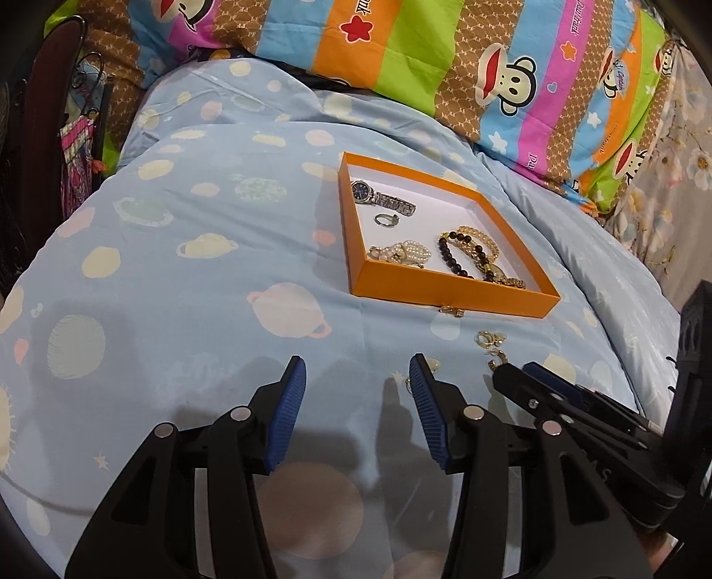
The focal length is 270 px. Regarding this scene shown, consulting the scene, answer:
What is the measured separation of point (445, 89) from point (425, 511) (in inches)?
27.54

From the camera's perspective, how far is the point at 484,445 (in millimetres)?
61

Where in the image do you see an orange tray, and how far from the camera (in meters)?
(450,295), 0.188 meters

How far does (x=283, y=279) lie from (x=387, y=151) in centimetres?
33.9

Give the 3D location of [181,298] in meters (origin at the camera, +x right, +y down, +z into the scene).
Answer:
(-0.104, 0.005, 0.140)

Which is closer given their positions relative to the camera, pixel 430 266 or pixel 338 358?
pixel 338 358

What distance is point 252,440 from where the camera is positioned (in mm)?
69

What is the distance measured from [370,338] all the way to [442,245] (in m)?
0.140

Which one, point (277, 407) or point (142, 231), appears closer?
point (277, 407)

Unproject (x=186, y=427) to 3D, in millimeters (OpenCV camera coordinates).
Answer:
(-77, 62, 95)

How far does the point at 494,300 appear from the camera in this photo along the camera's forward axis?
0.652ft

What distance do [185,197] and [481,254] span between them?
0.289 m

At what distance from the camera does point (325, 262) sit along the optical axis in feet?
0.640

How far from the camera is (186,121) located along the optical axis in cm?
38.9

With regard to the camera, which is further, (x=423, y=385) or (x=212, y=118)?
(x=212, y=118)

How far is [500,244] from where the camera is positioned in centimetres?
30.7

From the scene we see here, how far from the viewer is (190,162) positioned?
0.248 m

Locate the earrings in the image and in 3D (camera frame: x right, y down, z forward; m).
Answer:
[489, 340], at (0.101, 0.039, 0.187)

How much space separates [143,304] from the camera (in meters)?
0.127
